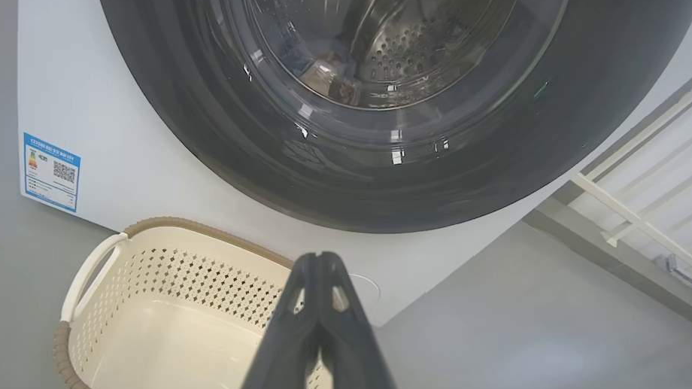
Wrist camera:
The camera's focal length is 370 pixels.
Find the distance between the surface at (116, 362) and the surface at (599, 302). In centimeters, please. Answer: 144.4 cm
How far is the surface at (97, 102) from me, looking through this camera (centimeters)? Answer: 37.0 cm
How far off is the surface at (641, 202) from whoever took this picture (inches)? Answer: 59.7 in
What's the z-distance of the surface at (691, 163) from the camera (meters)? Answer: 1.393 m
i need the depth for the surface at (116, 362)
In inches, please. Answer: 16.5 in
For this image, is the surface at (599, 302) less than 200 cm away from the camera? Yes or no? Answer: Yes
